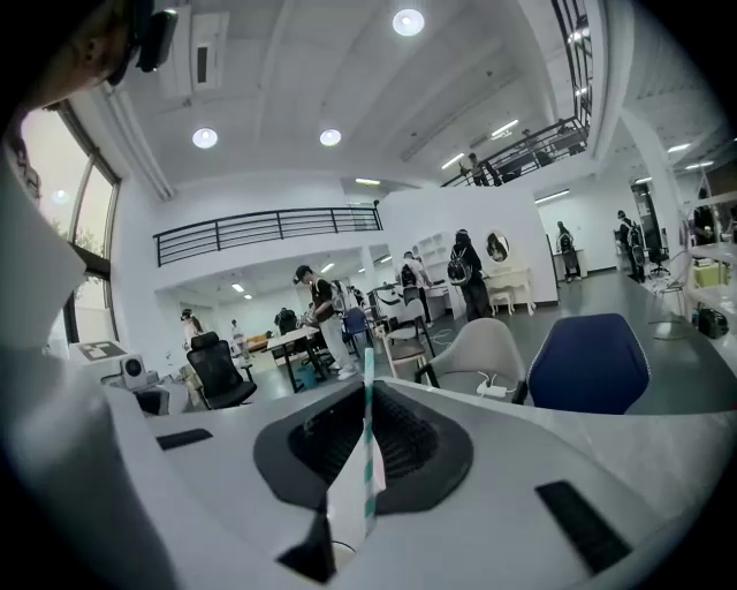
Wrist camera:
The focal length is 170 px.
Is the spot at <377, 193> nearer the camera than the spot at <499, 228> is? nope
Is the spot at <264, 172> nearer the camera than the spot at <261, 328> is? yep
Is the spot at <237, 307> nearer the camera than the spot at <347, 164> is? nope
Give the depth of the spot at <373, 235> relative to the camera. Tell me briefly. 16.6 ft from the camera.
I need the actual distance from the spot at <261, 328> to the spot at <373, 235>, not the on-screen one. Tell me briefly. Straight line: 19.5 ft.
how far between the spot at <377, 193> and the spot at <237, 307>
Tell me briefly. Around 24.1 ft.
